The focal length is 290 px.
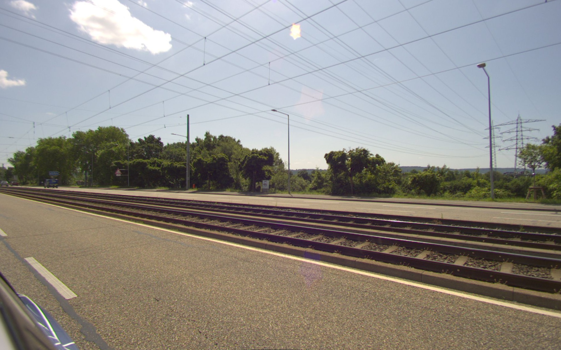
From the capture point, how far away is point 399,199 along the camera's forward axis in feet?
73.5

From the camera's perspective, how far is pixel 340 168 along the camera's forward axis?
28.0m

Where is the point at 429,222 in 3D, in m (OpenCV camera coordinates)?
(5.08, 1.56, 9.67)

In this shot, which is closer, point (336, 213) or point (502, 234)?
point (502, 234)

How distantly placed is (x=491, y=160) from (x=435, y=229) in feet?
48.9

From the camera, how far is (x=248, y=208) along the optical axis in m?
15.3

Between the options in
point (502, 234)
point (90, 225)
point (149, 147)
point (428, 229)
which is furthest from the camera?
point (149, 147)

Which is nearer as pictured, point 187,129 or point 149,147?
point 187,129

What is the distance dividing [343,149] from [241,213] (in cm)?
1635

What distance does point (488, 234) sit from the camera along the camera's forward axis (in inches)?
313

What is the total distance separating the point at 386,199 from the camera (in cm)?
2226

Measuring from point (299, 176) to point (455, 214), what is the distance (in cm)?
3310

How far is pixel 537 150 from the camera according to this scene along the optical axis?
18516 mm

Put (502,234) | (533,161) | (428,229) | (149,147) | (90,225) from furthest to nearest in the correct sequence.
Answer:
(149,147) → (533,161) → (90,225) → (428,229) → (502,234)

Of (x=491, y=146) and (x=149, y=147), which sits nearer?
(x=491, y=146)

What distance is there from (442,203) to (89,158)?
276 ft

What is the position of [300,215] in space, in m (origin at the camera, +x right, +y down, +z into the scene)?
(1.03, 1.71, 12.30)

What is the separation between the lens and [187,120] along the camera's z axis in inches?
1784

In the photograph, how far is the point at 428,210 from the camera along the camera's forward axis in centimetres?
1441

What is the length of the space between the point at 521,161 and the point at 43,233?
25121 mm

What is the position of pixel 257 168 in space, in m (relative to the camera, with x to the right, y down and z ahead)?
(-2.19, -0.62, 34.26)

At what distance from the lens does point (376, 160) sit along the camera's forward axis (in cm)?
2514

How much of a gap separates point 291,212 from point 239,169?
2450 cm
